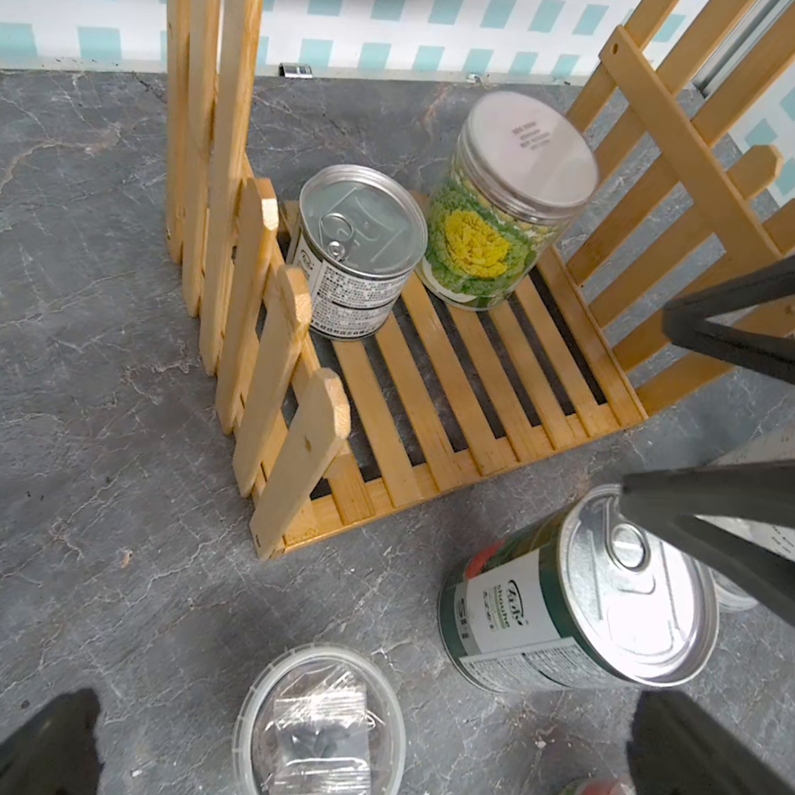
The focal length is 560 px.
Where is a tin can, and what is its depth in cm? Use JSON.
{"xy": [351, 258], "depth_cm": 30.2}
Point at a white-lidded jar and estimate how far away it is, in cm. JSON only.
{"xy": [512, 201], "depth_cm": 30.9}
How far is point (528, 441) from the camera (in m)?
0.364
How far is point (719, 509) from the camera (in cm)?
16.5
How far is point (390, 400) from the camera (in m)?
0.355
